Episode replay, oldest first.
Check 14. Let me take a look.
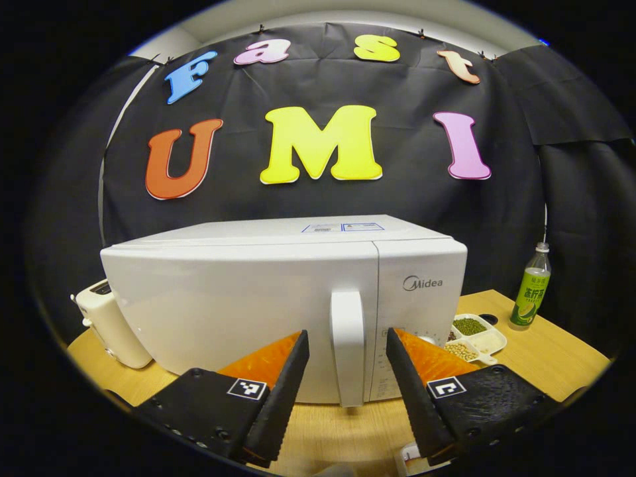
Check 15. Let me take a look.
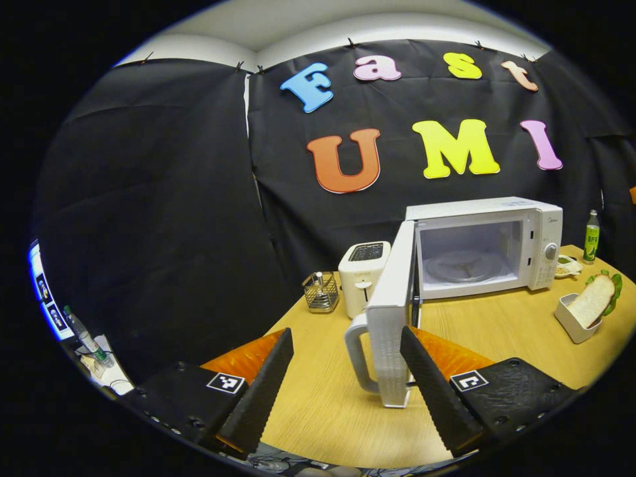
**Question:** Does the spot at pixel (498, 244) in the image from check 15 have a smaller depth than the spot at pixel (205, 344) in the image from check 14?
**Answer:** no

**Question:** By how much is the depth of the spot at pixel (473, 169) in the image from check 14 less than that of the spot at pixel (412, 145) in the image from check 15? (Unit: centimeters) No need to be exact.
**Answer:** 19cm

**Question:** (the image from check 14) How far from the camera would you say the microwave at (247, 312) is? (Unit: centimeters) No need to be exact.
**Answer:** 15cm

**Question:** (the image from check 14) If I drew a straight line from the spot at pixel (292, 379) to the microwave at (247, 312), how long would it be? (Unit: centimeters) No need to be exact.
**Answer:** 7cm

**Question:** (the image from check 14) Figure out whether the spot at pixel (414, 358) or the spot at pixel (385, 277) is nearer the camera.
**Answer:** the spot at pixel (414, 358)

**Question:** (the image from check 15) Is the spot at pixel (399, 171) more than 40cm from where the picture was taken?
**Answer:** yes

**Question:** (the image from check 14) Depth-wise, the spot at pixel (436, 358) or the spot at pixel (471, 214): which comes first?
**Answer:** the spot at pixel (436, 358)

